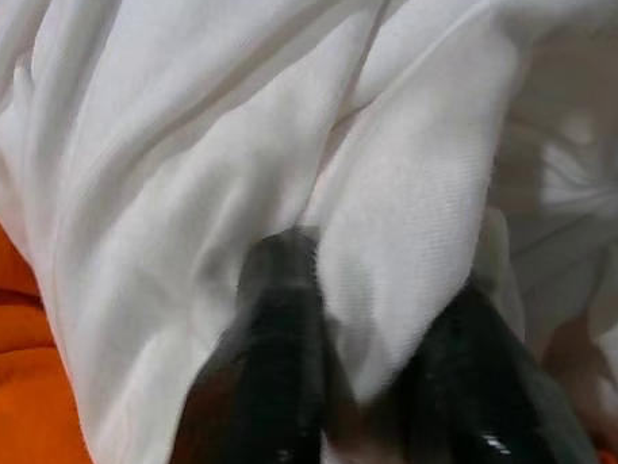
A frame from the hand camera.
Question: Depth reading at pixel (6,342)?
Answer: 13.9 centimetres.

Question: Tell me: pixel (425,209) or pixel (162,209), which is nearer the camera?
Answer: Pixel (425,209).

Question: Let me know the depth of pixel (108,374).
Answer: 11.2 centimetres.

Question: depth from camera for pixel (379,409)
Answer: 7.0 centimetres.

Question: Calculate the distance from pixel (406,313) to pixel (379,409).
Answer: 1.3 centimetres.

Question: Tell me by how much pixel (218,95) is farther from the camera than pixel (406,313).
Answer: 3.2 centimetres.

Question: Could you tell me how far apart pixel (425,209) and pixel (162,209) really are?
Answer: 5.2 centimetres.

